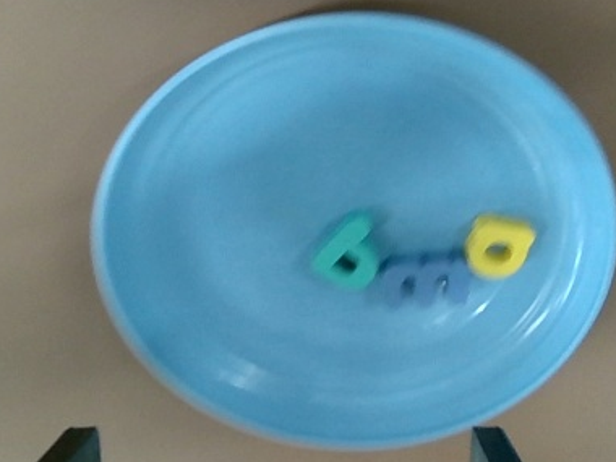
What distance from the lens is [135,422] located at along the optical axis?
12.85 inches

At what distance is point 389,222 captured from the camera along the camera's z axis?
9.92 inches

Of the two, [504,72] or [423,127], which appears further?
[423,127]

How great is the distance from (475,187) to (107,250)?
143 mm

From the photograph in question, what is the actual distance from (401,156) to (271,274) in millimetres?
75

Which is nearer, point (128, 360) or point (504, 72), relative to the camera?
point (504, 72)

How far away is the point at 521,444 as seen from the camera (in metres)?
0.324

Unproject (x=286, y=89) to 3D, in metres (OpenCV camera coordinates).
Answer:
(-0.008, -0.050, 0.222)

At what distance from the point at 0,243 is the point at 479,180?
0.659ft

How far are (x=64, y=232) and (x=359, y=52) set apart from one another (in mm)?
146

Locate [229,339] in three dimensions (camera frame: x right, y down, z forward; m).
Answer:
(-0.034, 0.048, 0.281)

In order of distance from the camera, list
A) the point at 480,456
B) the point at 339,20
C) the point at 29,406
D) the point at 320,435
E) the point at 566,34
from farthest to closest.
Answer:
the point at 29,406 → the point at 320,435 → the point at 566,34 → the point at 339,20 → the point at 480,456

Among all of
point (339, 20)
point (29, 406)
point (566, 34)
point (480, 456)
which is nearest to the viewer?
point (480, 456)

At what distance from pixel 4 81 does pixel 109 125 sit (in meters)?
0.041

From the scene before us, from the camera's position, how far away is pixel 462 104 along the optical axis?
0.222 meters

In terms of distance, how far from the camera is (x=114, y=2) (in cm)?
21.6

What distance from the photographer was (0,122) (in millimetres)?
242

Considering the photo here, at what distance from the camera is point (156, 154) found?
0.760ft

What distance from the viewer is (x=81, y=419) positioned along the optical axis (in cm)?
32.7

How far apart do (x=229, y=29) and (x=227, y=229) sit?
0.079 m

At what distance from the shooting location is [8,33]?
0.223 meters

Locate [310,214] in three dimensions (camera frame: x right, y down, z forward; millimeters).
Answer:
(1, -7, 251)

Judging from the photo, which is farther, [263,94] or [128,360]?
[128,360]
